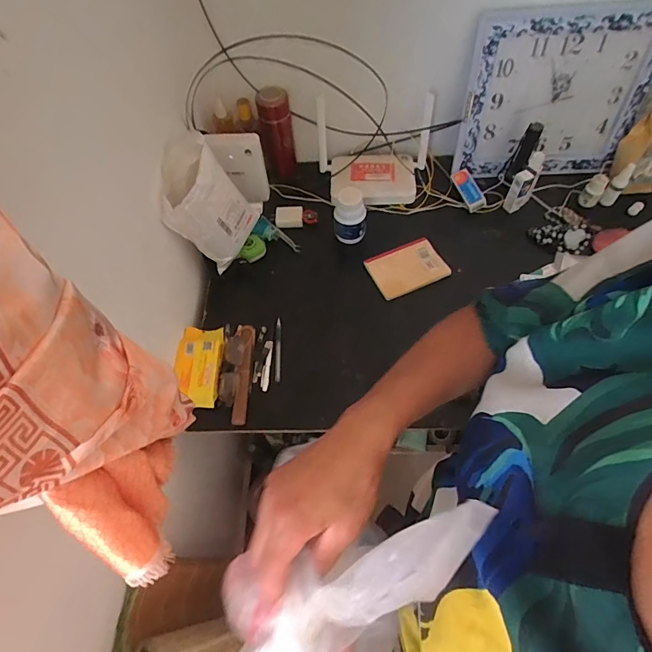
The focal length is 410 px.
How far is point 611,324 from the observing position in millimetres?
241

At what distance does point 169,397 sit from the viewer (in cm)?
32.3

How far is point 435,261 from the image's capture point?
850 mm

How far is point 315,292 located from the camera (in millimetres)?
837

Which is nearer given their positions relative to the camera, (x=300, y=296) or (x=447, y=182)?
(x=300, y=296)

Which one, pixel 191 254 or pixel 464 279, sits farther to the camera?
pixel 464 279

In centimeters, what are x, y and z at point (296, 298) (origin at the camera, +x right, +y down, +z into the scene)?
(-5.9, -5.6, 83.0)

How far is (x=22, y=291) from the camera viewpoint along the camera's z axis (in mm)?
195

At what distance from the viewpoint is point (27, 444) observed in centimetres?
18.6

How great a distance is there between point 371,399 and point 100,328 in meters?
0.200

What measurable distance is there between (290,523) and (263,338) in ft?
1.750

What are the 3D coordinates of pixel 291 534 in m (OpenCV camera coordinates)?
(-0.022, 0.134, 0.263)

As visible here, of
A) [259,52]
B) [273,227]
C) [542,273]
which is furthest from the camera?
[273,227]

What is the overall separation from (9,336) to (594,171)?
1.152 meters

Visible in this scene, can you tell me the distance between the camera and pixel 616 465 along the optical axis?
0.657 feet

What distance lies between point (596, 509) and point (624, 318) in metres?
0.107

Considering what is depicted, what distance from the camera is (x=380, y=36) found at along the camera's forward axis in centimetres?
90.5

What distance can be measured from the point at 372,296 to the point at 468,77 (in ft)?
1.565

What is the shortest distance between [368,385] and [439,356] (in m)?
0.382

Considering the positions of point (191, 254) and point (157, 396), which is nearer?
point (157, 396)

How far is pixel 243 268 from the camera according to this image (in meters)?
0.861

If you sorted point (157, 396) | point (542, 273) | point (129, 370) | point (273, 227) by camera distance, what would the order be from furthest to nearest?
1. point (273, 227)
2. point (542, 273)
3. point (157, 396)
4. point (129, 370)

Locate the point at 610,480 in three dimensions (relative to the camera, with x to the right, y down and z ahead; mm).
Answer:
(139, 75, 199)
